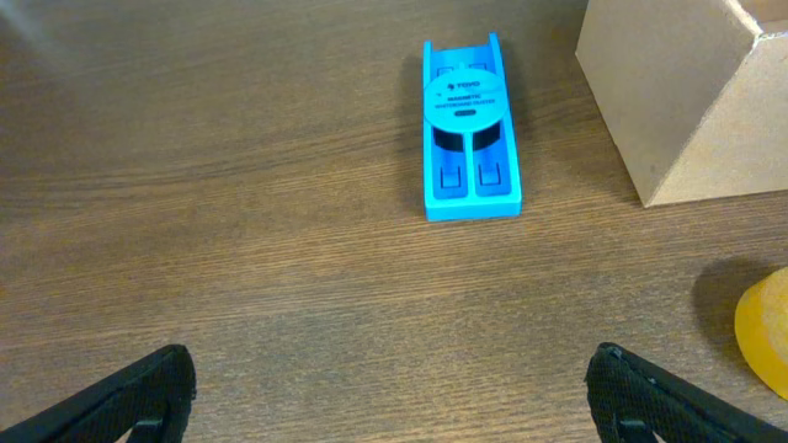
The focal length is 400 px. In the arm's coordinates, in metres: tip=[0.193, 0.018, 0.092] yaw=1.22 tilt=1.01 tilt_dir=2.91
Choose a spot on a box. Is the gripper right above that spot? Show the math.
Box: at (682, 59)
Going straight down, the gripper lands at: (432, 411)
Offset right in the image ~ 0.116 m
Offset up in the image ~ 0.125 m
Image right, in the arm's axes = (cos(yaw), sin(yaw)) = (cos(1.22), sin(1.22)) = (0.344, 0.939)
Image up, in the arm's axes = (-sin(yaw), cos(yaw)) = (-0.939, 0.344)
Move = offset right * image right + offset up * image up = 0.116 * (0.344, 0.939) + 0.125 * (-0.939, 0.344) = (-0.077, 0.152) m
Target = tip + move = (0.193, 0.018) + (-0.077, 0.152) = (0.116, 0.170) m
Distance to move = sqrt((-0.077)**2 + 0.152**2) = 0.170 m
Lined up (within 0.02 m)? 0.170 >= 0.02, so no
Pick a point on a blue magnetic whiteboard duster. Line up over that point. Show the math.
Blue magnetic whiteboard duster: at (472, 166)
Going straight down, the gripper lands at: (432, 411)
Offset right in the image ~ 0.029 m
Offset up in the image ~ 0.121 m
Image right, in the arm's axes = (cos(yaw), sin(yaw)) = (cos(1.22), sin(1.22)) = (0.344, 0.939)
Image up, in the arm's axes = (-sin(yaw), cos(yaw)) = (-0.939, 0.344)
Move = offset right * image right + offset up * image up = 0.029 * (0.344, 0.939) + 0.121 * (-0.939, 0.344) = (-0.104, 0.069) m
Target = tip + move = (0.193, 0.018) + (-0.104, 0.069) = (0.089, 0.087) m
Distance to move = sqrt((-0.104)**2 + 0.069**2) = 0.125 m
Lined up before the move (within 0.02 m)? 0.125 >= 0.02, so no
